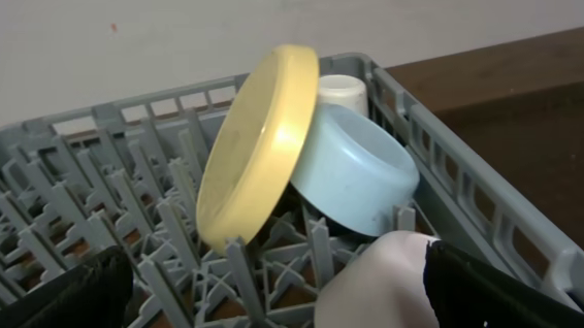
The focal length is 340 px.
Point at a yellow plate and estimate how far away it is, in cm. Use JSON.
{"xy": [254, 157], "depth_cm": 20.6}
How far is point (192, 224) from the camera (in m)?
0.33
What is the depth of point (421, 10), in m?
0.56
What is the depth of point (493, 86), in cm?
48.6
